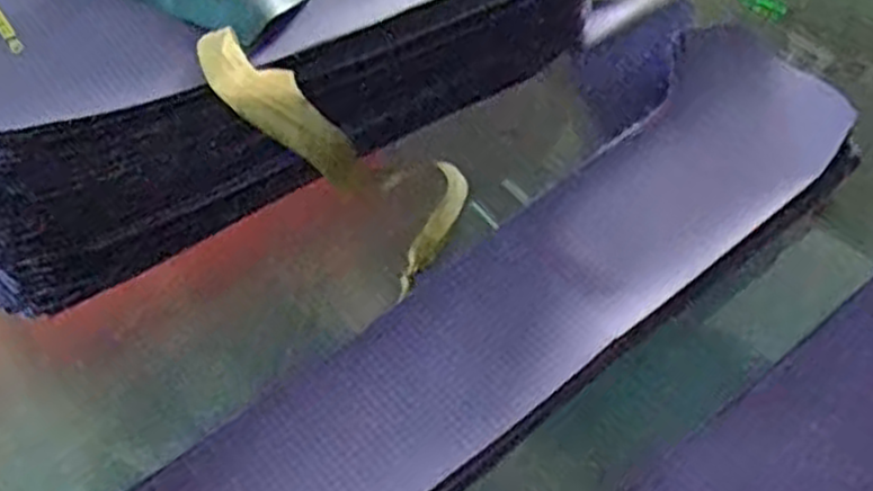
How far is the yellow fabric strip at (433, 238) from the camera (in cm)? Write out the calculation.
Edges: (449, 161), (403, 299)
True size ~ 9.6 cm
Size in the image = sqrt((449 - 403)**2 + (299 - 161)**2) = 145 px
Focal length ~ 890 px
Distance from the camera = focal length * true size / size in the image = 890 * 9.6 / 145 = 58.9 cm
